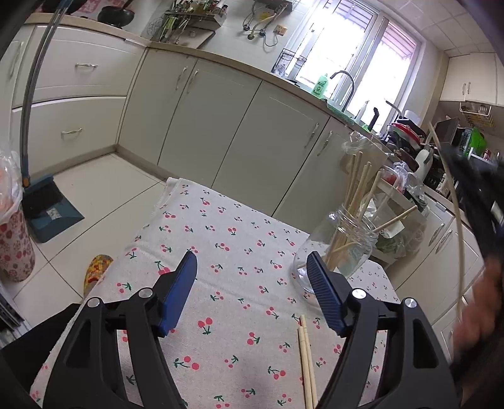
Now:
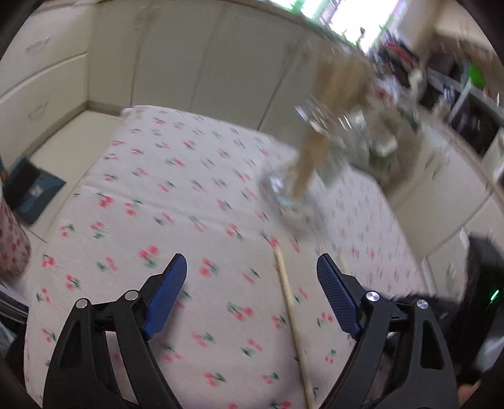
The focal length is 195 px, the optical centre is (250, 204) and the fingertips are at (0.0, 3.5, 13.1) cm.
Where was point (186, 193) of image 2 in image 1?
[232, 276]
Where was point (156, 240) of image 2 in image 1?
[210, 312]
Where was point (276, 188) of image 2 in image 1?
[303, 278]
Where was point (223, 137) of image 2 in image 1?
[259, 227]
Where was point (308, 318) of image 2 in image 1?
[325, 378]
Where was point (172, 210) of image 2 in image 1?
[223, 290]
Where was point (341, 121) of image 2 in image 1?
[359, 220]
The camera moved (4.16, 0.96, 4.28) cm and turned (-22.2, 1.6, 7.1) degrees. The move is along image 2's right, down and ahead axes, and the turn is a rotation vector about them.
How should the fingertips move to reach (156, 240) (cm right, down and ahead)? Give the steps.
Same point in image 1: (210, 312)
Lens distortion: too large to triangulate
Depth by eye ≈ 14.0 cm
Right of the camera ≈ -7.5 cm
Down from the camera ≈ 2.8 cm
From the fingertips = (right, down, depth) − fingertips = (-7.5, 2.8, 14.0) − (0.0, 3.5, 13.1) = (-7.5, -0.7, 0.9) cm
Between the fingers? no
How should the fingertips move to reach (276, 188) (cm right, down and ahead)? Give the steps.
Same point in image 1: (303, 278)
Lens distortion: too large to triangulate
Depth by eye ≈ 22.8 cm
Right of the camera = (x − centre x) × depth ÷ focal length = (276 − 250) × 22.8 ÷ 195 = 3.0 cm
Down from the camera = (y − centre y) × depth ÷ focal length = (188 − 204) × 22.8 ÷ 195 = -1.9 cm
From the fingertips = (right, down, depth) − fingertips = (3.0, -1.9, 22.8) − (0.0, 3.5, 13.1) = (3.0, -5.4, 9.7) cm
Between the fingers? no
